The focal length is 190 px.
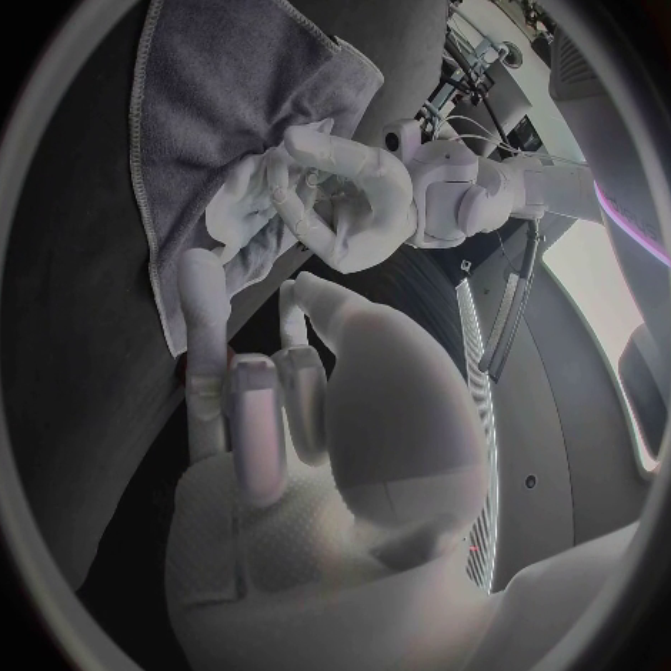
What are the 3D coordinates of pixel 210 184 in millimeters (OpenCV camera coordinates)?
(-96, -93, 112)

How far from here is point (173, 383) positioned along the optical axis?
237 millimetres

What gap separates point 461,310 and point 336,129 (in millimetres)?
2486

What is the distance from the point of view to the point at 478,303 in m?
2.003

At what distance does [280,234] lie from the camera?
296 millimetres

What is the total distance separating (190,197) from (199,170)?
0.059 ft

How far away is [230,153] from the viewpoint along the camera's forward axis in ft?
0.355

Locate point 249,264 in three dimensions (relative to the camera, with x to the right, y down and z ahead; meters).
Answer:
(-0.128, -0.085, 0.262)

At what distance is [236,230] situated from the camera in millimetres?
174

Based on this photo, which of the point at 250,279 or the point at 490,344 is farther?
the point at 490,344

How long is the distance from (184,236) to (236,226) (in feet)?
0.211

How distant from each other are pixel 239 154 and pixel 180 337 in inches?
7.09

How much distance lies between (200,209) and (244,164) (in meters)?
0.049

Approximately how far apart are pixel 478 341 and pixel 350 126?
85.78 inches

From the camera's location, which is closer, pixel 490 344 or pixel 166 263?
pixel 166 263

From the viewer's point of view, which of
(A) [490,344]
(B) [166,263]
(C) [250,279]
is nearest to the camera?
(B) [166,263]

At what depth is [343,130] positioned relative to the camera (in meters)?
0.223

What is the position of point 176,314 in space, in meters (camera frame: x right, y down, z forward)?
(-0.175, -0.019, 0.167)

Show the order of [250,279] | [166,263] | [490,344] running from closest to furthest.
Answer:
[166,263] < [250,279] < [490,344]

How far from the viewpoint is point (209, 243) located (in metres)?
0.155

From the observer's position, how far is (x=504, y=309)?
2.094 ft

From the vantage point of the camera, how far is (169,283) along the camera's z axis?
0.133m
